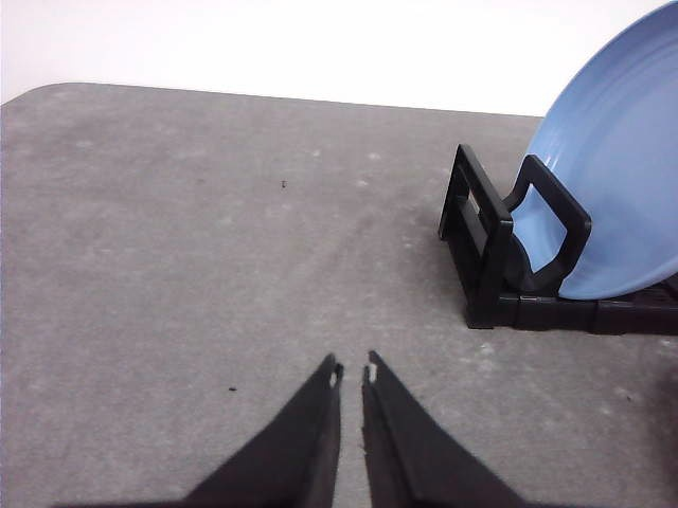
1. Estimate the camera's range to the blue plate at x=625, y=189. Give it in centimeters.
32.1 cm.
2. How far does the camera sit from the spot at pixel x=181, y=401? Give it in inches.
9.7 in.
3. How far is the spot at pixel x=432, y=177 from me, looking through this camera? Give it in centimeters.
50.7 cm.
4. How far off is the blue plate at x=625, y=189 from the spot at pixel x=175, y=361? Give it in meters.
0.302 m.
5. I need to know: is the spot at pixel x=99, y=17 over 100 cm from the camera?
No.
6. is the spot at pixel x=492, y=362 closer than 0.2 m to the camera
No.
